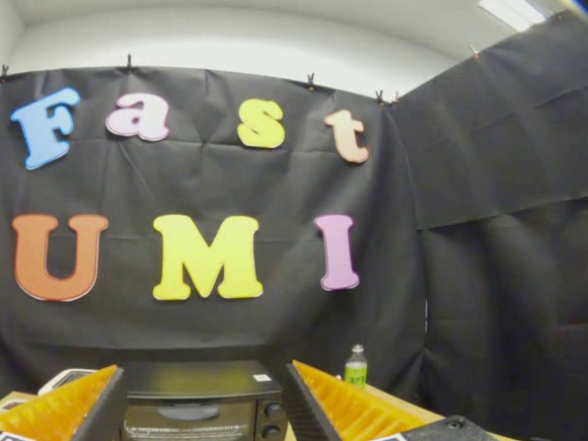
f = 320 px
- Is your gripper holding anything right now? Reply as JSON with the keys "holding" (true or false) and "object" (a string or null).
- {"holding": false, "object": null}
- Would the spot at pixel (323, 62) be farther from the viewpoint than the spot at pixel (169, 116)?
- yep
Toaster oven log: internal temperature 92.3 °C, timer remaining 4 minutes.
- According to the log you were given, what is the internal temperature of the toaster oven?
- The toaster oven's internal temperature is 92.3 °C.
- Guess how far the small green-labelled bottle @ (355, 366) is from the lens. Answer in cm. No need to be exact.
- The camera is 74 centimeters from the small green-labelled bottle @ (355, 366).
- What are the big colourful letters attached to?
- The black cloth backdrop
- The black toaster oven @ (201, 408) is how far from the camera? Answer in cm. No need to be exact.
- 43 centimeters or so.
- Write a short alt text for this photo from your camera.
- Colourful letters on a black cloth backdrop hang above a black toaster oven, with two orange gripper fingers in the foreground.
